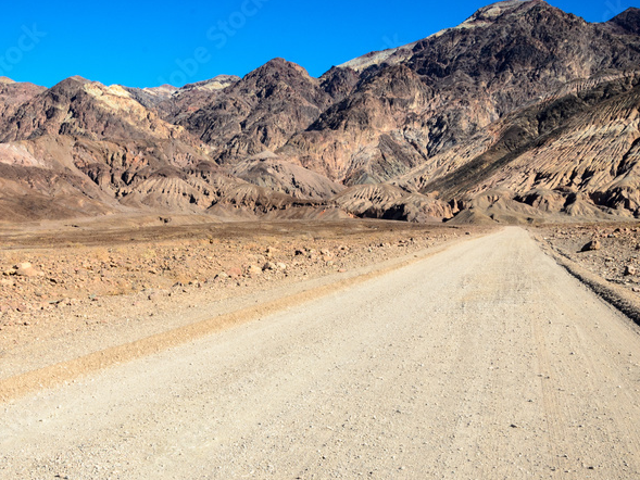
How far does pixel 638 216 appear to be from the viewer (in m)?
82.4

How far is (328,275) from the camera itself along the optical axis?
17839 millimetres

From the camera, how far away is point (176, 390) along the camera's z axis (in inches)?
243

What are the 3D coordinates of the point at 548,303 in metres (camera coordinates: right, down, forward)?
(5.00, 1.43, 12.68)

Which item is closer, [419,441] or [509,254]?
[419,441]

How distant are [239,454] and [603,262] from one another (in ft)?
72.6

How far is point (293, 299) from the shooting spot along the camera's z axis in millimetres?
12892

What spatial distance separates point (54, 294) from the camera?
1299 centimetres

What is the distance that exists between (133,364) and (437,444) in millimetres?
4208

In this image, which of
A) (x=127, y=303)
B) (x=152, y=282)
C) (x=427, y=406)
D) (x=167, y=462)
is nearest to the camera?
(x=167, y=462)

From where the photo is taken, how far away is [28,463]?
14.0ft

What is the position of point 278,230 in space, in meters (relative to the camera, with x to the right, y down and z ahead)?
(-4.83, -0.98, 62.56)

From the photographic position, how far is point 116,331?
891 centimetres

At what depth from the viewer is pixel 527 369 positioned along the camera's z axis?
7.33m

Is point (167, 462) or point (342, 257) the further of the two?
point (342, 257)

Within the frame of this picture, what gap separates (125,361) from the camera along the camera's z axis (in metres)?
7.32

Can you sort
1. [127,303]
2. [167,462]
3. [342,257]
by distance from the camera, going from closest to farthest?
[167,462] → [127,303] → [342,257]

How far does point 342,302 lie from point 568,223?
248 feet

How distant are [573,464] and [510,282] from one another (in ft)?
40.2

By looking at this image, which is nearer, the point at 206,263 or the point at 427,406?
the point at 427,406

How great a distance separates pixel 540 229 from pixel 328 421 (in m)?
66.1

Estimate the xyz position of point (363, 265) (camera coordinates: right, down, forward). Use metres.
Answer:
(1.61, 1.01, 21.43)

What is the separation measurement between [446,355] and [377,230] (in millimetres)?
57852
